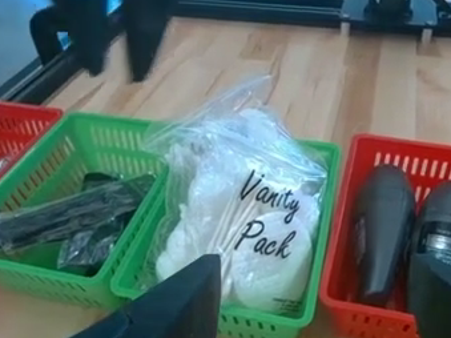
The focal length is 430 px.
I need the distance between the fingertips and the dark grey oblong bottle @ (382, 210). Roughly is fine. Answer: 191 millimetres.
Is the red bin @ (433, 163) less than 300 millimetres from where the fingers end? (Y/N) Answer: Y.
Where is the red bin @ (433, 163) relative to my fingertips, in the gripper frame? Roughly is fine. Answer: 101 millimetres to the right, then 33 millimetres down, then 217 millimetres forward.
